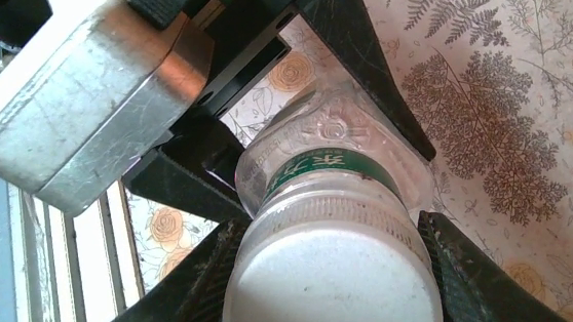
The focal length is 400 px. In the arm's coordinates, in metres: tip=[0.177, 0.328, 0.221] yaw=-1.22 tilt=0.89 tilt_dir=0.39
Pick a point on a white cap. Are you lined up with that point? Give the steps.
White cap: at (336, 289)
Where the gripper would land if it went straight down: (330, 235)
Error right in the image ≈ 0.002 m
Error up in the image ≈ -0.011 m
Image right, in the arm's axes = (cos(yaw), sin(yaw)) = (cos(-1.22), sin(-1.22)) = (0.344, -0.939)
Image up, in the arm's axes = (-sin(yaw), cos(yaw)) = (0.939, 0.344)
Move = error right × image right + error up × image up = 0.002 × (0.344, -0.939) + (-0.011) × (0.939, 0.344) = (-0.010, -0.006) m
New position = tip + move = (0.177, 0.328) + (-0.010, -0.006) = (0.167, 0.322) m
Distance to move = √((-0.010)² + (-0.006)²) = 0.012 m
Lined up (within 0.02 m)? 0.012 < 0.02, so yes
